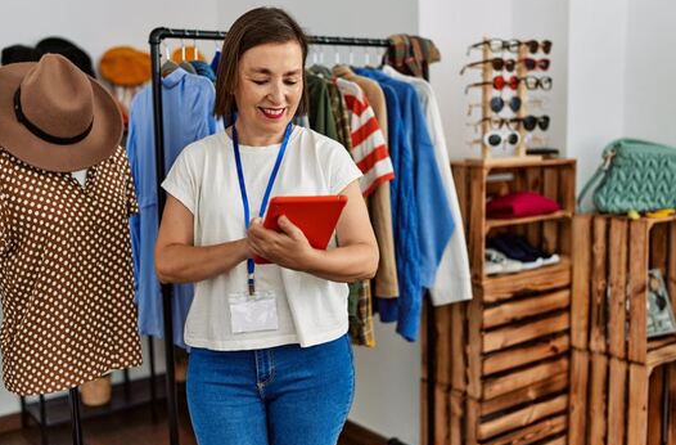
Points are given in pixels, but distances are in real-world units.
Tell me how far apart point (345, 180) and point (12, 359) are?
932 millimetres

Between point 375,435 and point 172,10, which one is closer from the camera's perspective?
point 375,435

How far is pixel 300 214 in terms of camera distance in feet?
4.24

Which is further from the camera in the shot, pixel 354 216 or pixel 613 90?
pixel 613 90

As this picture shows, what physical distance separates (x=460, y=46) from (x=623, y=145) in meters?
0.71

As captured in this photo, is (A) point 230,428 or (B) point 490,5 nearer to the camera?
(A) point 230,428

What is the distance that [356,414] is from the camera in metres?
3.31

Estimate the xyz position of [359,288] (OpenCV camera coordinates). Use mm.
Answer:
(63, 197, 2183)

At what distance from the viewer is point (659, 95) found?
2.88m

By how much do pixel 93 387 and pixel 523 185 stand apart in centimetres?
215

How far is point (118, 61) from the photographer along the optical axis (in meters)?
3.43

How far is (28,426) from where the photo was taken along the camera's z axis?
3.40 metres

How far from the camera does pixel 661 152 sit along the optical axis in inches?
105

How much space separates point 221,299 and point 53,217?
1.81 feet

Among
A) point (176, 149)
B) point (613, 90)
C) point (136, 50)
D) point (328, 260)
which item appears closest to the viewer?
point (328, 260)

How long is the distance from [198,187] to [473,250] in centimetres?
130

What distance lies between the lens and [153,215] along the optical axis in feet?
6.95

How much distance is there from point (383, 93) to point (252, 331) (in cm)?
116

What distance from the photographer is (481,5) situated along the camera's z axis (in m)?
2.89

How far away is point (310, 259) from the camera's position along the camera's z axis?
4.32ft

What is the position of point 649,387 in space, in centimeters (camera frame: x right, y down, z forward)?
(123, 65, 292)

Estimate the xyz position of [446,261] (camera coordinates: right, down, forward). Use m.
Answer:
(0.36, 0.13, 2.42)

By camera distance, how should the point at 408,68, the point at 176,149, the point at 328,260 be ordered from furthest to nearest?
the point at 408,68 > the point at 176,149 > the point at 328,260
